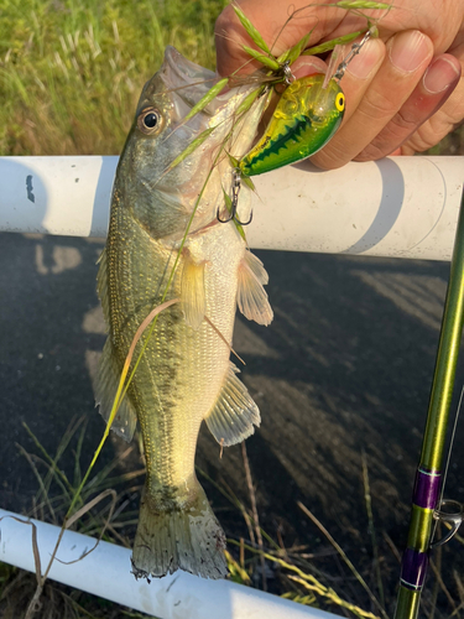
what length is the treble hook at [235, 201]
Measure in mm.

19 millimeters

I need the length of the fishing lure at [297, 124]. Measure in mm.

77 millimeters

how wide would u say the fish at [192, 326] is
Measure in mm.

65 millimeters

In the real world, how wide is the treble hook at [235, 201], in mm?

12 millimeters

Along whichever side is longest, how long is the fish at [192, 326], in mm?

199 millimeters

